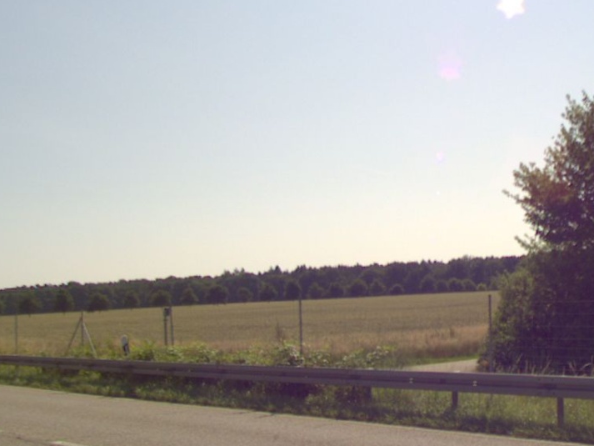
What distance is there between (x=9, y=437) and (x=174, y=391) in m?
5.61

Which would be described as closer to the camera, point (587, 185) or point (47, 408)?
point (47, 408)

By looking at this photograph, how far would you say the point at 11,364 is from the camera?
2636 centimetres

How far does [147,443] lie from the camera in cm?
1162

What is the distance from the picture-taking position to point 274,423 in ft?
45.1

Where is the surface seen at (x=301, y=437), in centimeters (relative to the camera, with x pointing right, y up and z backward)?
(8, -293, -1161)

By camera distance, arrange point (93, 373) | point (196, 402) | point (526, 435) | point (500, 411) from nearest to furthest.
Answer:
1. point (526, 435)
2. point (500, 411)
3. point (196, 402)
4. point (93, 373)

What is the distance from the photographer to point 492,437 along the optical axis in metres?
11.0

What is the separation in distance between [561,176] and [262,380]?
31.9 ft

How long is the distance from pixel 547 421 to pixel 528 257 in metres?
12.7

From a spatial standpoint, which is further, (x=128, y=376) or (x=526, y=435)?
(x=128, y=376)

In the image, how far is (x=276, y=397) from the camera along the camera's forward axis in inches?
634

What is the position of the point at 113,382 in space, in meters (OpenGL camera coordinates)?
(-4.46, -3.86, -21.13)

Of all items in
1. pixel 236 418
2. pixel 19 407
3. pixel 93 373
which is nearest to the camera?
pixel 236 418

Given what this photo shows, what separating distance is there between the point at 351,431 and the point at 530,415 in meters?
2.67

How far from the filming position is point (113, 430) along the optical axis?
13358 millimetres

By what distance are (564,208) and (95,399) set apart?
39.6 feet

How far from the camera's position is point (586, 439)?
10031 mm

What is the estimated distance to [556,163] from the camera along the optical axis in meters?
20.8

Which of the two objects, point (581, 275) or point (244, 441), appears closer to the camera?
point (244, 441)

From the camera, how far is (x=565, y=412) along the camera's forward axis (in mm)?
11541

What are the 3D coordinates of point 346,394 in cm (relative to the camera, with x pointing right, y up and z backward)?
(91, -297, -1465)

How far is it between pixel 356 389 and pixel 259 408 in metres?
2.01
